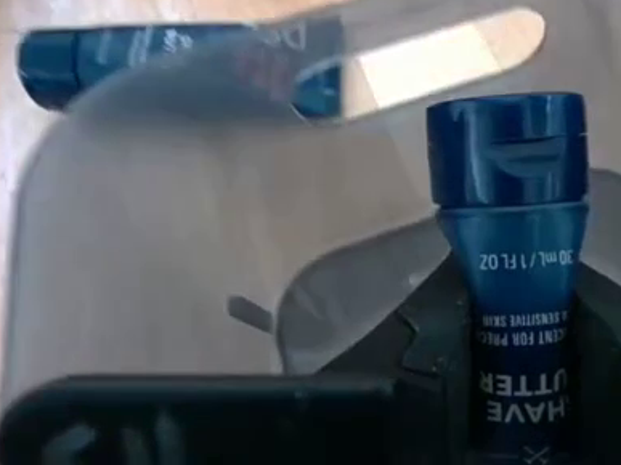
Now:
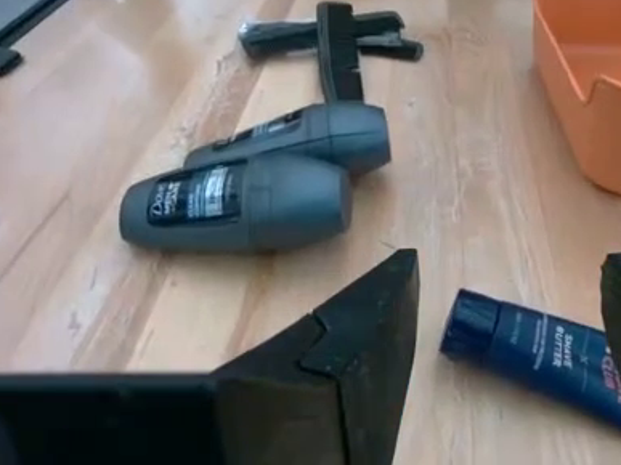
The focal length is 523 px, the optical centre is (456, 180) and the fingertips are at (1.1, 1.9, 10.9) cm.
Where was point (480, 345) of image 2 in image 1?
[66, 78]
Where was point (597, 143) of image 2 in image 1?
out of view
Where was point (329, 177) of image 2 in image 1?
out of view
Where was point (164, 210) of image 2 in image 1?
out of view
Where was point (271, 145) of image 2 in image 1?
out of view
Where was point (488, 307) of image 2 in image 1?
[61, 38]
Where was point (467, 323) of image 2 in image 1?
[40, 61]
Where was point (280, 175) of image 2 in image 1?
out of view
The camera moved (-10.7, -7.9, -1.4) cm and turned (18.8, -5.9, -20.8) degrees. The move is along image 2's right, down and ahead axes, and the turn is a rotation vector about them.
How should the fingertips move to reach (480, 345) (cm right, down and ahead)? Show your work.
Match in image 1: (66, 78)
Lens distortion: small
Corrected for the turn = (66, 78) rotated by (-18.8, 5.9, 20.8) degrees = (183, 140)
Disparity in x = 183 - 480 = -297 px
Pixels from centre = 183 - 456 = -273 px
Depth = (focal length * move right - pixels from centre * move ahead) / disparity = (523 * (-10.7) - (-273) * (-1.4)) / (-297) = (-5596.1 - 382.2) / (-297) = -5978.3 / (-297) = 20.1 cm
Right of the camera = (x - centre x) * depth / focal length = (480 - 456) * 20.1 / 523 = 0.9 cm
Down from the camera = (y - centre y) * depth / focal length = (345 - 180) * 20.1 / 523 = 6.3 cm
From the fingertips = (right, down, depth) - fingertips = (0.9, 6.3, 20.1) - (1.1, 1.9, 10.9) = (-0.2, 4.4, 9.2) cm
Would the fingertips close on that exact spot? no
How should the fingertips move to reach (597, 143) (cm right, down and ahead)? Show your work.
Match in image 1: out of view, so can't triangulate
Depth ≈ 28.2 cm
Right of the camera = (x - centre x) * depth / focal length = (597 - 456) * 28.2 / 523 = 7.6 cm
Down from the camera = (y - centre y) * depth / focal length = (143 - 180) * 28.2 / 523 = -2.0 cm
From the fingertips = (right, down, depth) - fingertips = (7.6, -2.0, 28.2) - (1.1, 1.9, 10.9) = (6.5, -3.9, 17.3) cm
Would the fingertips close on that exact spot? no
